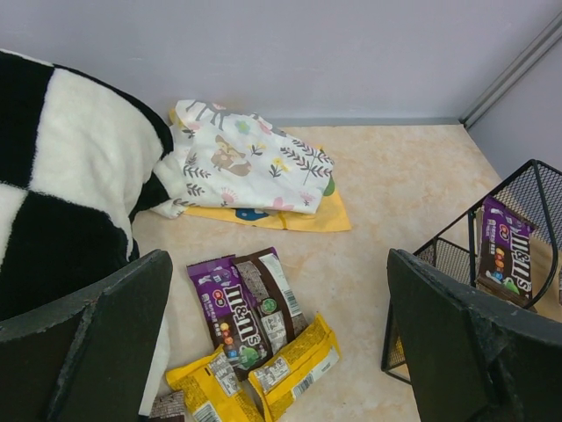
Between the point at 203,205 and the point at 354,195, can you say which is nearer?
the point at 203,205

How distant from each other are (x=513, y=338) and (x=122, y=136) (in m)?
0.35

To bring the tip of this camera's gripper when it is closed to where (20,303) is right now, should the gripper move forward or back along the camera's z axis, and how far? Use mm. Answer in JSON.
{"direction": "forward", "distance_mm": 78}

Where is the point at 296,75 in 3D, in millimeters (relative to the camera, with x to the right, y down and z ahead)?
(25, -223, 624)

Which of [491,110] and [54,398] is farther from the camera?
[491,110]

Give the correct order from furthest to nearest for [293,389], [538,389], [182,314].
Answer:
[182,314] → [293,389] → [538,389]

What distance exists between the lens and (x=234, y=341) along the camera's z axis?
416 millimetres

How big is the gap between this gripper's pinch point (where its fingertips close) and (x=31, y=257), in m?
0.19

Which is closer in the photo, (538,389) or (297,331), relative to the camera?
(538,389)

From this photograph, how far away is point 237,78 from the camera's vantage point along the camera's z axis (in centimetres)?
59.0

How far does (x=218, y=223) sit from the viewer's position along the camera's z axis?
1.662 feet

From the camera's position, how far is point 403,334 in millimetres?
135

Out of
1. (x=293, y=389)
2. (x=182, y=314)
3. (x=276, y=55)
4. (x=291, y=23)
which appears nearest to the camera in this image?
(x=293, y=389)

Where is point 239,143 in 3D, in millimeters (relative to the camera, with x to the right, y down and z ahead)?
(-62, -99, 560)

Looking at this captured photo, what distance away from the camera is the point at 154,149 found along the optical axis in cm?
41.5

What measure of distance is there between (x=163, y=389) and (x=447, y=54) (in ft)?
2.35

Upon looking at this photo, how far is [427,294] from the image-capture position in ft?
0.37

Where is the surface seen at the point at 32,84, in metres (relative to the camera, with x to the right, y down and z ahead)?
(-0.208, -0.105, 0.312)

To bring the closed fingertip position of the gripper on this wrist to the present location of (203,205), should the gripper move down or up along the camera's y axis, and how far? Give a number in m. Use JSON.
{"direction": "up", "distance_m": 0.027}

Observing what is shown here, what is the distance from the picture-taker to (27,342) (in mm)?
65

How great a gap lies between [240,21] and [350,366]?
0.47m

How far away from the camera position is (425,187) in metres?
0.70

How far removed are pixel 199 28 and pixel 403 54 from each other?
369 millimetres

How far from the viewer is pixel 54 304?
9.2 centimetres

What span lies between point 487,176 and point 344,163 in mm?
343

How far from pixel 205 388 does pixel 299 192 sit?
0.944 feet

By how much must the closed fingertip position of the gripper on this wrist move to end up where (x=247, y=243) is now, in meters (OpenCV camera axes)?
(-0.044, 0.024, 0.356)
